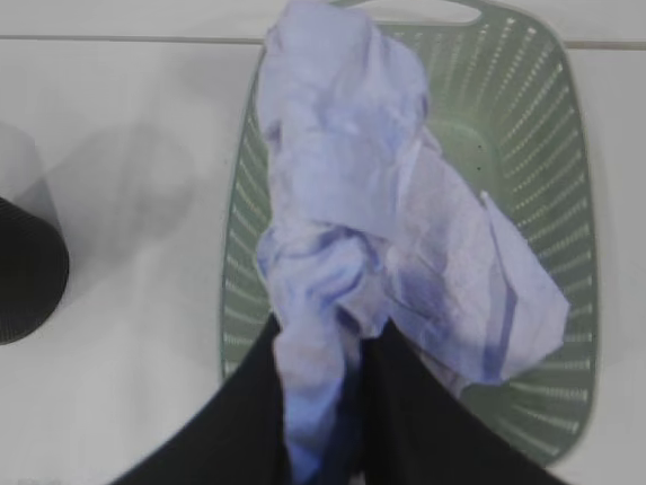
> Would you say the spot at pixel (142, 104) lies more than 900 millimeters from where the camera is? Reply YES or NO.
NO
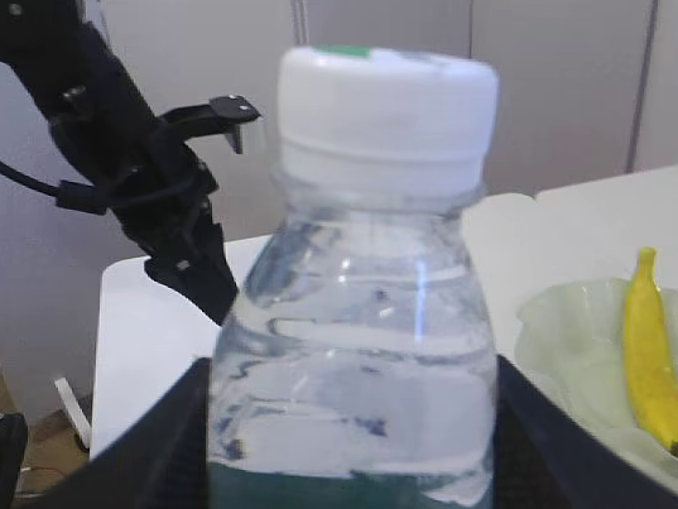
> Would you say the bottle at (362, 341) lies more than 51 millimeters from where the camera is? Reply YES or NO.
YES
